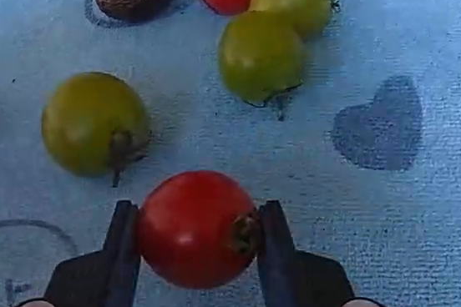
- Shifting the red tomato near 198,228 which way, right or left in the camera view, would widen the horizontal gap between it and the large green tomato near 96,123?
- right
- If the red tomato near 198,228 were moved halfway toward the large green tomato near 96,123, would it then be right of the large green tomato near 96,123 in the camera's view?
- yes
